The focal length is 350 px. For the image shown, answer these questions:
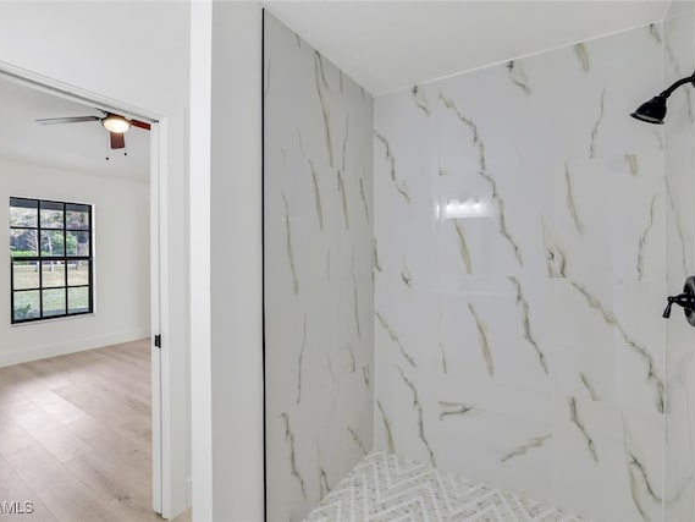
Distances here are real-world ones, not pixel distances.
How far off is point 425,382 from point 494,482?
0.58 metres

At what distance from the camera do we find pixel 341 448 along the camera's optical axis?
74.4 inches

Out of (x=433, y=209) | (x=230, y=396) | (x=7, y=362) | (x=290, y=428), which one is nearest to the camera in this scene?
(x=230, y=396)

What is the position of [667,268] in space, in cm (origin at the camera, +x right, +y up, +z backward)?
(134, -3, -150)

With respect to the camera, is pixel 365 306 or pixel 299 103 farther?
pixel 365 306

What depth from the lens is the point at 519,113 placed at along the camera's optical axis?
179cm

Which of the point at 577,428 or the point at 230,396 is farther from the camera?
the point at 577,428

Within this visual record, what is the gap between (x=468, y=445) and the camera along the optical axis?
6.30ft

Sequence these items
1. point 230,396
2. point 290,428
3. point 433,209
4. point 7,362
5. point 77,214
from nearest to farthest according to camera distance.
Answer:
point 230,396 → point 290,428 → point 433,209 → point 7,362 → point 77,214

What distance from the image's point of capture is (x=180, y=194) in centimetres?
190

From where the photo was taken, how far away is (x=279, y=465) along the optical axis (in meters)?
1.48

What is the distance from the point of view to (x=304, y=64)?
164 centimetres

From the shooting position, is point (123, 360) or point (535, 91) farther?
point (123, 360)

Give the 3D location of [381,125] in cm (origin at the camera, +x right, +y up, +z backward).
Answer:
(21, 84, -218)

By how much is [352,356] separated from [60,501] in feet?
6.08

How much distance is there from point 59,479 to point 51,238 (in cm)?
406

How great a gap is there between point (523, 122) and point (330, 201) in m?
1.04

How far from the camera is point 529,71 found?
1.77 metres

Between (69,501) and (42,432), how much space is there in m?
1.16

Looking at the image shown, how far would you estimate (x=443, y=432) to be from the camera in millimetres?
1988

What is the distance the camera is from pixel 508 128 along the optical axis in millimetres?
1813

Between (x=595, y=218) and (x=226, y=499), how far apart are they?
6.34 ft

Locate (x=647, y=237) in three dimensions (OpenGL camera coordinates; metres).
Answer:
(1.31, 0.10, -1.56)
